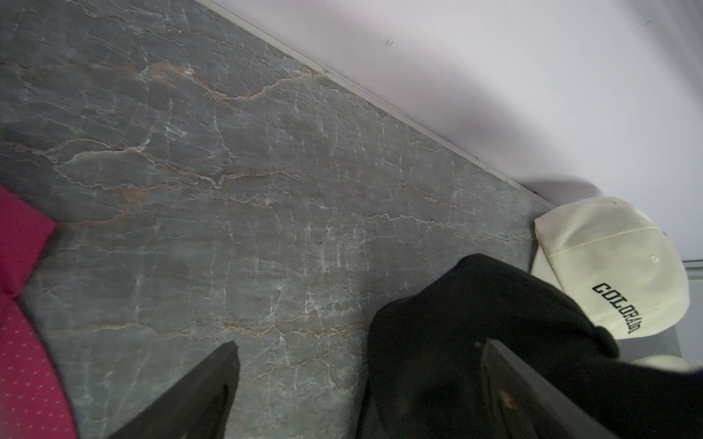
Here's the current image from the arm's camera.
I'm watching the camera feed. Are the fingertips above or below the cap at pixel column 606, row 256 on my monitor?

below

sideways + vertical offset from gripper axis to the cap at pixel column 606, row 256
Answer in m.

right by 0.292m / down by 0.080m

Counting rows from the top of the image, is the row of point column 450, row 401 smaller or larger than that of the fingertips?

larger

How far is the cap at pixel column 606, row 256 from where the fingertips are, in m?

about 0.348m

